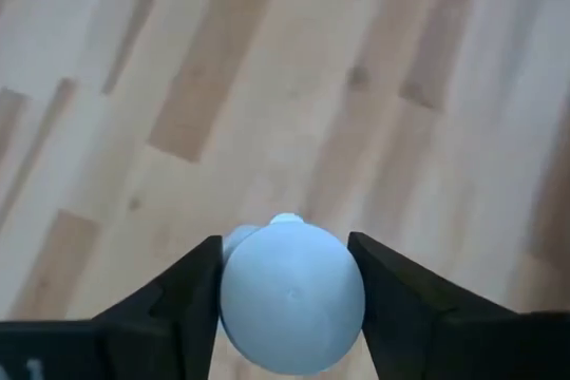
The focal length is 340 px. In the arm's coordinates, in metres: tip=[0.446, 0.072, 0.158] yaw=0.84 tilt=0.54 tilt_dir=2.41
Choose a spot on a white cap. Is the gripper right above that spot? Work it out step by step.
White cap: pixel (291, 285)
Spot straight below the gripper: (280, 249)
Error right in the picture ≈ 0.001 m
Error up in the picture ≈ -0.009 m
Picture right, in the arm's axes = (cos(yaw), sin(yaw)) = (cos(0.84), sin(0.84)) = (0.667, 0.745)
Picture up, in the arm's axes = (-sin(yaw), cos(yaw)) = (-0.745, 0.667)
Move = error right * picture right + error up * picture up = 0.001 * (0.667, 0.745) + (-0.009) * (-0.745, 0.667) = (0.007, -0.005) m
New position = tip + move = (0.446, 0.072) + (0.007, -0.005) = (0.453, 0.067) m
Length of the move = sqrt(0.007^2 + (-0.005)^2) = 0.009 m
Lined up (within 0.02 m)? 0.009 < 0.02, so yes
